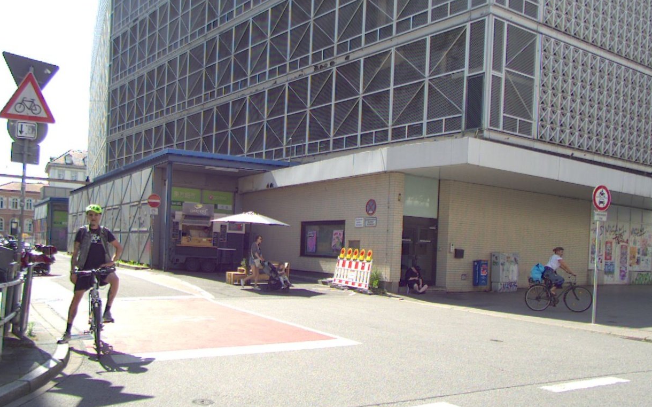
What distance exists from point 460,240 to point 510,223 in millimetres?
2957

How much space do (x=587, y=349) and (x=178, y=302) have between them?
843 cm

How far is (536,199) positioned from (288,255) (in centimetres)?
1039

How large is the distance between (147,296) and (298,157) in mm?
14277

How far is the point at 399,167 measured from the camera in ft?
59.7

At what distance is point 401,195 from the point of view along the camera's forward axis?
18988 mm

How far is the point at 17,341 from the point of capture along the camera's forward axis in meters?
6.77

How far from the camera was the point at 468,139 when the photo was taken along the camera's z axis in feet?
53.1

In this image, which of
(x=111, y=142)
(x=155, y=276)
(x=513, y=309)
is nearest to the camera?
(x=513, y=309)

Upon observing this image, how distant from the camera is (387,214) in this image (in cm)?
1806

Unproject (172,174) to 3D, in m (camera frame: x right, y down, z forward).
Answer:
(-7.33, -1.33, 24.58)

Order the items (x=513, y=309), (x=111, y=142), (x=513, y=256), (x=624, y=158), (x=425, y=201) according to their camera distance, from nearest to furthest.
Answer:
(x=513, y=309) < (x=425, y=201) < (x=513, y=256) < (x=624, y=158) < (x=111, y=142)

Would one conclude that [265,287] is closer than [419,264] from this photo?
Yes

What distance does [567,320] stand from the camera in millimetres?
12805

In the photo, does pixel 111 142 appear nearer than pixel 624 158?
No

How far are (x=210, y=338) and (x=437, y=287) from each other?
12.6 m

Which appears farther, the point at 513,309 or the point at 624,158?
the point at 624,158

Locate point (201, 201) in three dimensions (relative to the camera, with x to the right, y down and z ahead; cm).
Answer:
(-555, -9, 2298)

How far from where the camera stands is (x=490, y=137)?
1989 centimetres

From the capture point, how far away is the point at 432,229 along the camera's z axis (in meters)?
19.8

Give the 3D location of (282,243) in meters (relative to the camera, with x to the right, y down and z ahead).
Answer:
(-1.93, 1.71, 23.18)

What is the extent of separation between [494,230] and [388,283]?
5659 millimetres

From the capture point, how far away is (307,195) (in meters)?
21.9
